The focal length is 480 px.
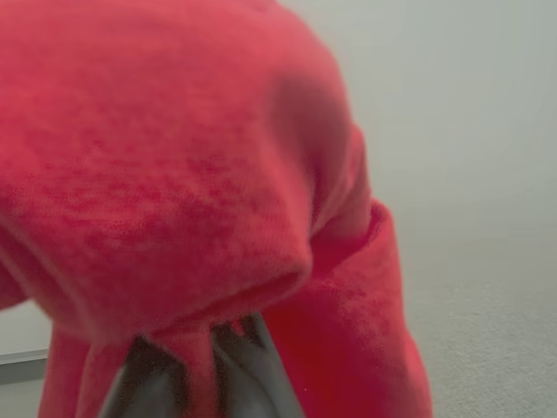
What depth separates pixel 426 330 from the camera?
0.42m

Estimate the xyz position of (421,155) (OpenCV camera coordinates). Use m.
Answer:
(0.279, -0.108, 1.028)

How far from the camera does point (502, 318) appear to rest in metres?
0.45

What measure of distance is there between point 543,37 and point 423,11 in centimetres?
29.7

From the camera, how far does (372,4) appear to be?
865 mm

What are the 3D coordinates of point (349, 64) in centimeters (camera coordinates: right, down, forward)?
(12.4, -25.8, 88.9)

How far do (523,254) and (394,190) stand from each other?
0.46 metres

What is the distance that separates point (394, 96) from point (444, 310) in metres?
0.58

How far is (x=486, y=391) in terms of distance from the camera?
0.36 m

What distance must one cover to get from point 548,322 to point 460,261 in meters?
0.12

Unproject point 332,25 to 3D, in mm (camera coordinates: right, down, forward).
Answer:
(90, -315, 852)

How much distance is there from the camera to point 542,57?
1060 millimetres

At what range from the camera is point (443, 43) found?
3.127ft

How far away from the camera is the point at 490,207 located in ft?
3.68

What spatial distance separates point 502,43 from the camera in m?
1.01

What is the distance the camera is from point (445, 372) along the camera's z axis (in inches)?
14.74

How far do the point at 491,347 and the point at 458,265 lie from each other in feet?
0.47
